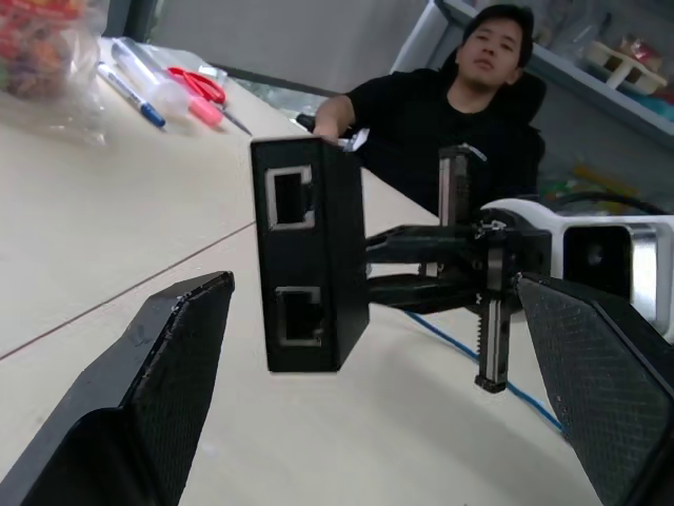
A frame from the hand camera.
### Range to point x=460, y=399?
Around 31.9 cm.

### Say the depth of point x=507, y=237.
Around 17.6 cm.

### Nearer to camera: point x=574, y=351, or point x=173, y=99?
Point x=574, y=351.

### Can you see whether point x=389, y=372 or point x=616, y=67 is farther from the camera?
Point x=616, y=67.

